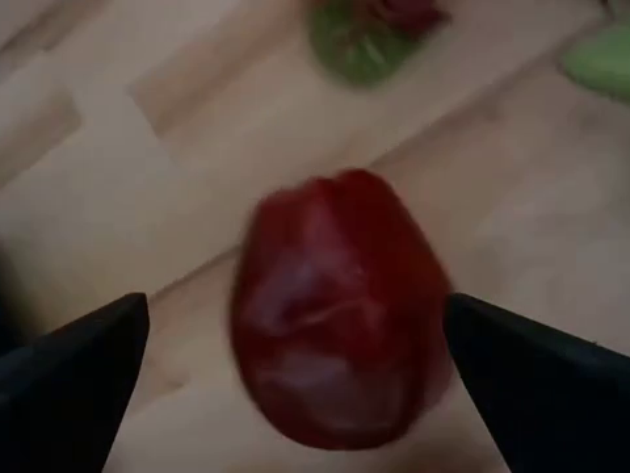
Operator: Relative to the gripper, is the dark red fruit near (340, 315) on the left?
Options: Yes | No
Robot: No
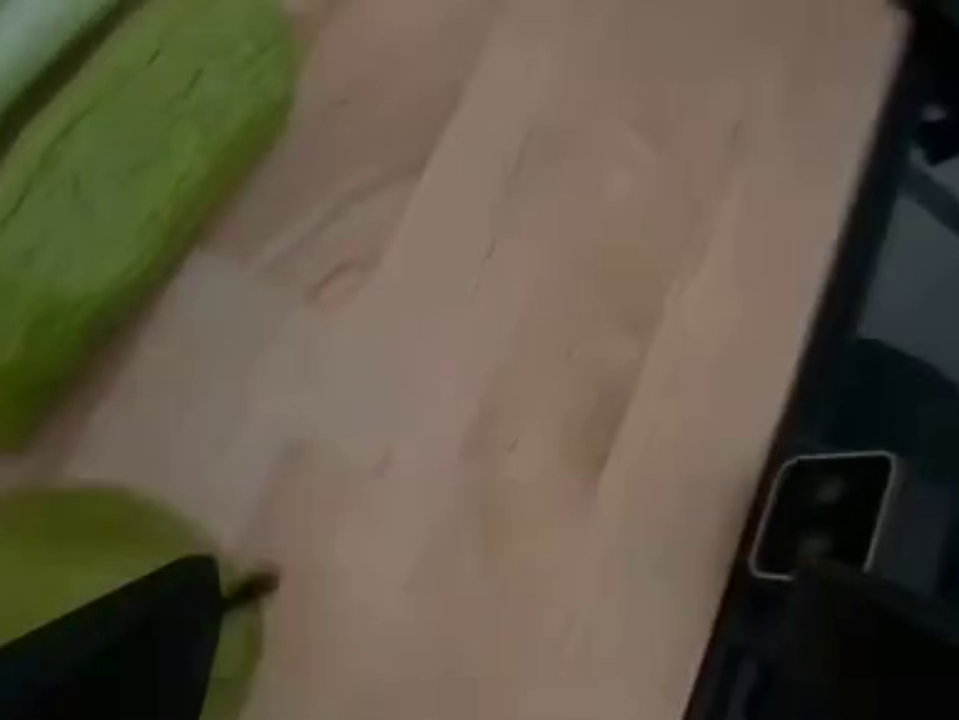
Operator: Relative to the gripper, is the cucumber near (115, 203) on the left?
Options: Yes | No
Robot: Yes
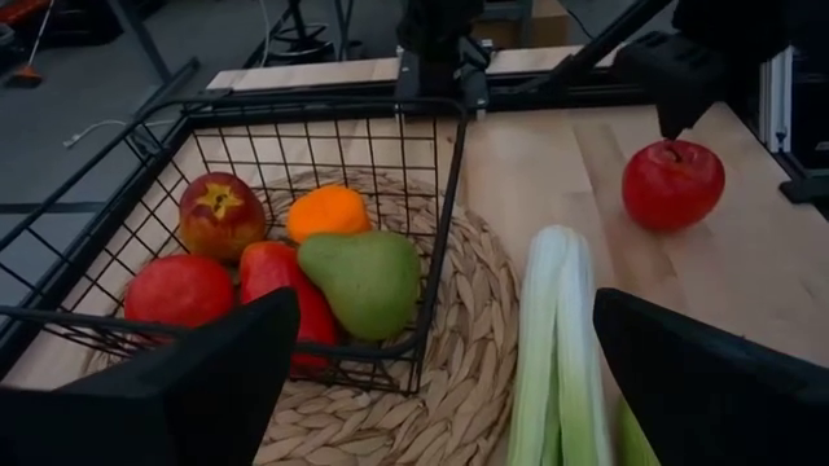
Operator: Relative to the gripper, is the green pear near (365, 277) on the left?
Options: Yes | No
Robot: Yes
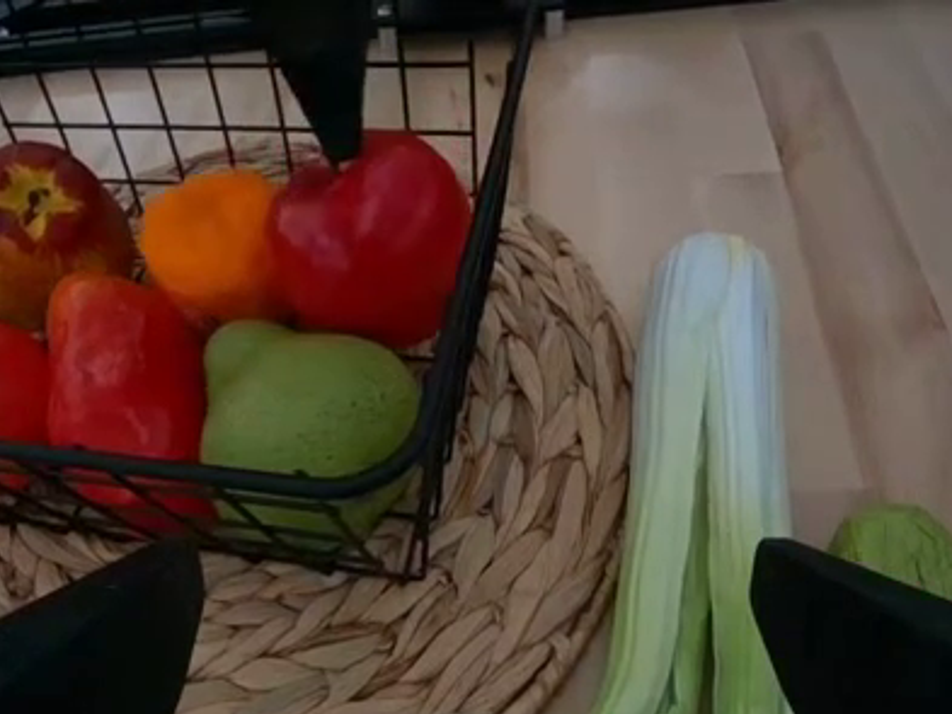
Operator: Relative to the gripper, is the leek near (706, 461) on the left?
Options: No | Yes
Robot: No
